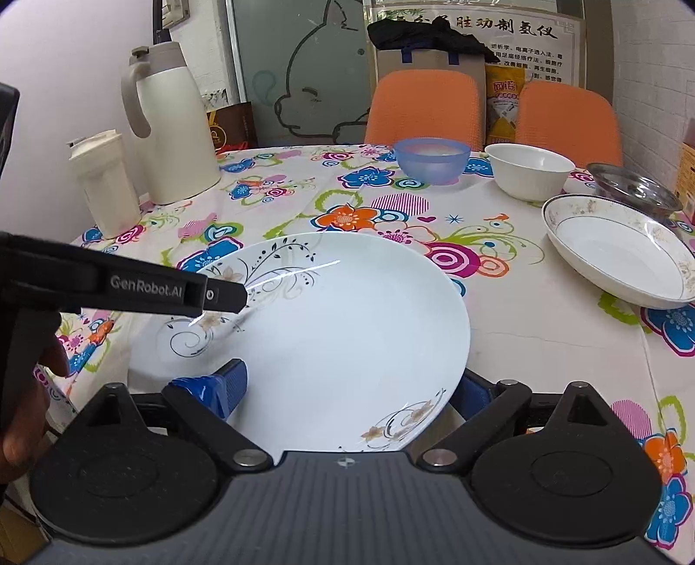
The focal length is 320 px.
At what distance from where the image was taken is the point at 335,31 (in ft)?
3.919

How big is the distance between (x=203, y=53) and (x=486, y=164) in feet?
6.337

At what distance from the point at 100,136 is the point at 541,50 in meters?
1.475

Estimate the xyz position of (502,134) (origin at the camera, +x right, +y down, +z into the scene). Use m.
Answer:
(0.598, -0.585, 1.066)

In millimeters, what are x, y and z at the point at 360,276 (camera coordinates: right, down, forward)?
(7, -5, 196)

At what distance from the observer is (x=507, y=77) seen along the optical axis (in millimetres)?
986

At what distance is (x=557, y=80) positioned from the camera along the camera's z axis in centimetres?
94.2

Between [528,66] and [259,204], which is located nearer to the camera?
[259,204]

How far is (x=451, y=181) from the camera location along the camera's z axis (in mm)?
375

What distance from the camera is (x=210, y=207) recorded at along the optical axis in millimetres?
394

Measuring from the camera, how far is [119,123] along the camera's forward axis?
53.2 cm

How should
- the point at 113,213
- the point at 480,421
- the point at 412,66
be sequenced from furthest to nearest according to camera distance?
the point at 412,66 > the point at 113,213 > the point at 480,421

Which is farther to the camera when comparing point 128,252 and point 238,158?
point 238,158

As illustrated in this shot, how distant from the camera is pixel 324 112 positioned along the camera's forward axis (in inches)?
58.68

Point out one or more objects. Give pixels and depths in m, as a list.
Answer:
- smaller plate [617,252]: 0.235 m
- big plate [330,330]: 0.174 m

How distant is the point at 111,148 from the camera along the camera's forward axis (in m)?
0.315

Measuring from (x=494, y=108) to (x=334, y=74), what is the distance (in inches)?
30.99

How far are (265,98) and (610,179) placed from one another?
5.646 ft
